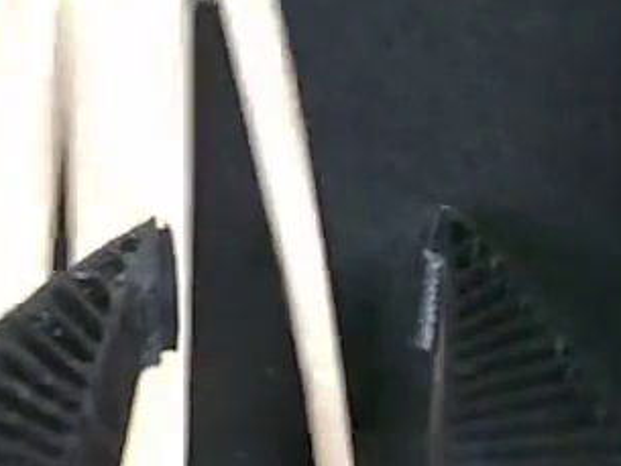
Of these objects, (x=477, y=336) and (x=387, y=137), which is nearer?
(x=477, y=336)

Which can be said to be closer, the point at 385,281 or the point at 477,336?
the point at 477,336

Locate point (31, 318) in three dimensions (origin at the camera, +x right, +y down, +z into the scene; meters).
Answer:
(-0.032, 0.010, 0.107)

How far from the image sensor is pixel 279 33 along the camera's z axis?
135 mm

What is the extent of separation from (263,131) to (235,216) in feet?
0.047

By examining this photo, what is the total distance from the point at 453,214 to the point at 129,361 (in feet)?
0.180

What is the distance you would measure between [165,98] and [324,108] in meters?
0.024

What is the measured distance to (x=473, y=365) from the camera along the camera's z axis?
10.6 cm

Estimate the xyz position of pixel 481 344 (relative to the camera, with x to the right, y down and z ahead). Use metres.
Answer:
(0.019, 0.013, 0.110)

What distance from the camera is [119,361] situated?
0.365 feet

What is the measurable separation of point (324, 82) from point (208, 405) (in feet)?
0.184

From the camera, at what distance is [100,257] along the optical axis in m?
0.119

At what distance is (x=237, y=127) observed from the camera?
0.138m

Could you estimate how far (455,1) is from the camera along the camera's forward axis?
0.136 metres

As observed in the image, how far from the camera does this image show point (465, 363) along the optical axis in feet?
0.350

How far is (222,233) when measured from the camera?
144mm

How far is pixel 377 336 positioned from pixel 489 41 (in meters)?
0.050

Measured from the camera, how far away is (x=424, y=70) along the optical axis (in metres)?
0.140

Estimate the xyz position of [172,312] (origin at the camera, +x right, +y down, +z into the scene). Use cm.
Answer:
(-1.9, 1.1, 13.0)

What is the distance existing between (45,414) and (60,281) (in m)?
0.021
